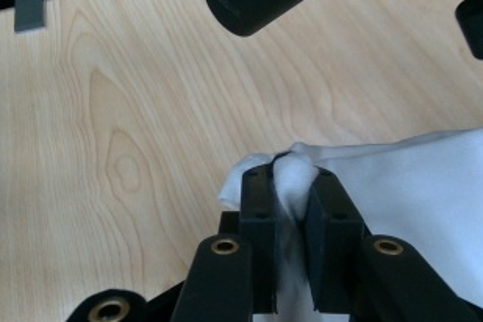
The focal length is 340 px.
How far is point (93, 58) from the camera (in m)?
0.232
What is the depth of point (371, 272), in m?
0.066
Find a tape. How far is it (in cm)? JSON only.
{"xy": [30, 13], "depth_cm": 25.7}
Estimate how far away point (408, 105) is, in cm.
20.4
